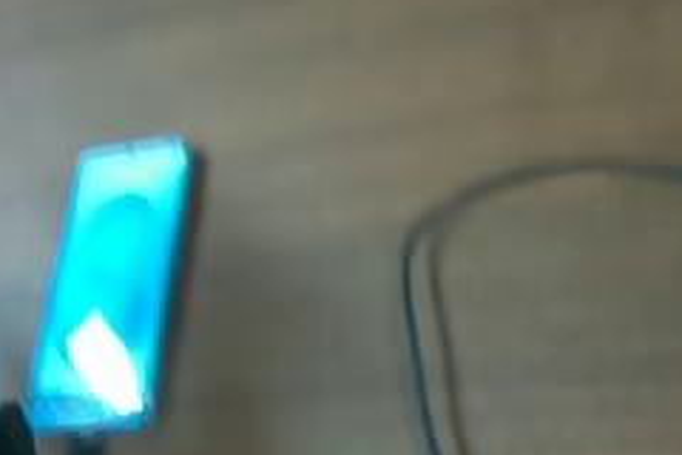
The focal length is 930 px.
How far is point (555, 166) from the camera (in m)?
0.432
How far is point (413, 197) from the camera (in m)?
0.443
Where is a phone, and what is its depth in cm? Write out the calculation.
Pixel: (100, 354)
Endpoints: (86, 431), (137, 142)
Size in pixels = sqrt((137 - 86)**2 + (431 - 142)**2) = 293 px
Real size ~ 14.9 cm
Distance from the camera = focal length * real size / size in pixels = 930 * 14.9 / 293 = 47.3 cm
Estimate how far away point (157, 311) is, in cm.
44.0
